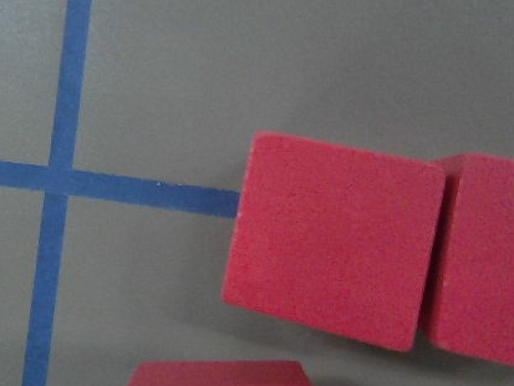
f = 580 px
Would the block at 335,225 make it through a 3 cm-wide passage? no
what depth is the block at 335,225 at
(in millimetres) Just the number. 154
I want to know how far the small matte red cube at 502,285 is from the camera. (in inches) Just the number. 5.7
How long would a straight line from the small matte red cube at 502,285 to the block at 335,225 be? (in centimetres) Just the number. 4.2
